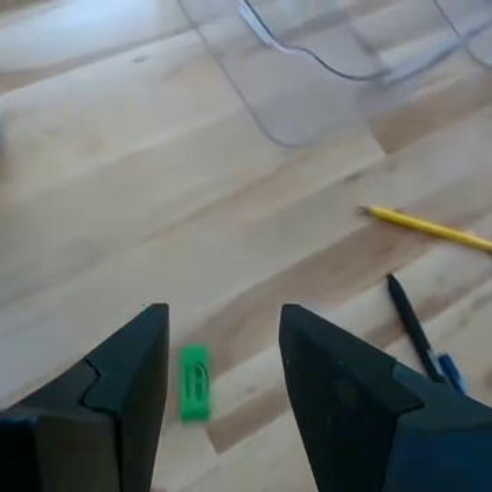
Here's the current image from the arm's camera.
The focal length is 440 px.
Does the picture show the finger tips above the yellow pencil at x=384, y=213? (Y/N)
N.
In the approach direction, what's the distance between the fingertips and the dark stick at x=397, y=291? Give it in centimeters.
The dark stick at x=397, y=291: 21.2 cm.
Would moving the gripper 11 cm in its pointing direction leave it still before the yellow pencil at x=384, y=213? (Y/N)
Y
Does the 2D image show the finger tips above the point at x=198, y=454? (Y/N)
Y.
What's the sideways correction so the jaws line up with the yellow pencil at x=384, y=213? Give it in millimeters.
Probably 145 mm to the right.
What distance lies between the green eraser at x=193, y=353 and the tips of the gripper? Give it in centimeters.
Distance is 20.1 cm.
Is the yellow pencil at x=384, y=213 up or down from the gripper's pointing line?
Move down.
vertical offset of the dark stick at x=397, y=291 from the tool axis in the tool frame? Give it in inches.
It's 3.6 in down in the gripper's frame.
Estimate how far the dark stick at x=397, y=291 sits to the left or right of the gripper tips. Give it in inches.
Should be 5.8 in to the right.
